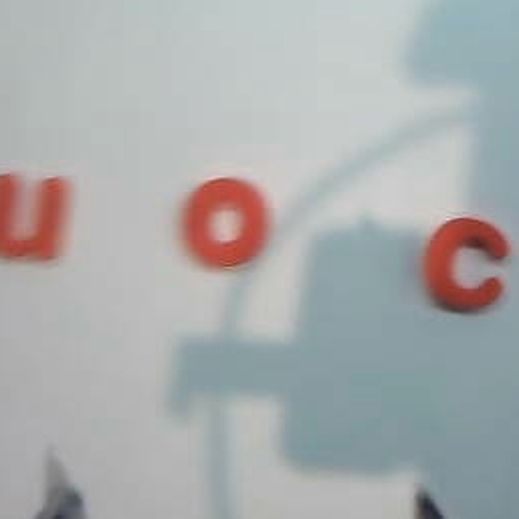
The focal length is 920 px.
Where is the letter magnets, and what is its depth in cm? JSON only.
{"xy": [229, 221], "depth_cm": 26.0}
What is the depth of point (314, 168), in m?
0.26
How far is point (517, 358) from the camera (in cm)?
24.5
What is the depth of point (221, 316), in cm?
25.8
